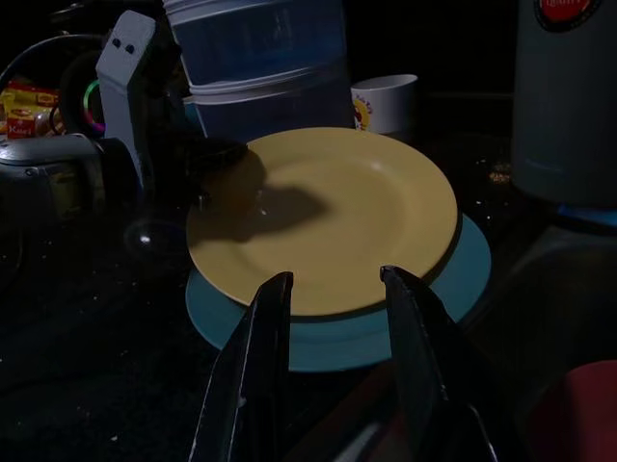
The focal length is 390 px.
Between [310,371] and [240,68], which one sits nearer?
[310,371]

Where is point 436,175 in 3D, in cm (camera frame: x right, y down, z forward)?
(10.4, -3.8, 31.0)

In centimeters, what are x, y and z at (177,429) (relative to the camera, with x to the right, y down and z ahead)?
(-6.6, 10.7, 19.7)

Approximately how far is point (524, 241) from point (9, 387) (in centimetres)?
38.3

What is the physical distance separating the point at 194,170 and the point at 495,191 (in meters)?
0.272

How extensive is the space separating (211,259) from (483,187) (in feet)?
0.855

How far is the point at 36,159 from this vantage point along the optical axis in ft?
0.792

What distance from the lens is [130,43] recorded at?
248 mm

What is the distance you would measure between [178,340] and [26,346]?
11.5 cm

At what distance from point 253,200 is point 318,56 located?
0.283 meters

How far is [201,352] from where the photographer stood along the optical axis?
236 millimetres

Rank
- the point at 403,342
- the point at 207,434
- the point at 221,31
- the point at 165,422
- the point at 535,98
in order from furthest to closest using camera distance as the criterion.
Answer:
the point at 221,31, the point at 535,98, the point at 165,422, the point at 403,342, the point at 207,434

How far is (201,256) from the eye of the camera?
11.26 inches

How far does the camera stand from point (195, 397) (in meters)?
0.212

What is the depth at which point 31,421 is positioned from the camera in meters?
0.215

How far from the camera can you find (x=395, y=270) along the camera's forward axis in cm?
10.0

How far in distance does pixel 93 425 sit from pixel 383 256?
196 mm

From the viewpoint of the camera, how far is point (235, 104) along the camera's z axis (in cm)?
50.3

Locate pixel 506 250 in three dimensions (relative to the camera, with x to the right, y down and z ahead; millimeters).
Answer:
(157, 22, 302)

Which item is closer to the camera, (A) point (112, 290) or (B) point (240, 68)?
(A) point (112, 290)

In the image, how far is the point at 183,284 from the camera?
0.292m

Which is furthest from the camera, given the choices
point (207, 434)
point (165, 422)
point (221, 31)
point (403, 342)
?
point (221, 31)

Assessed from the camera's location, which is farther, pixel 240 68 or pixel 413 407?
pixel 240 68
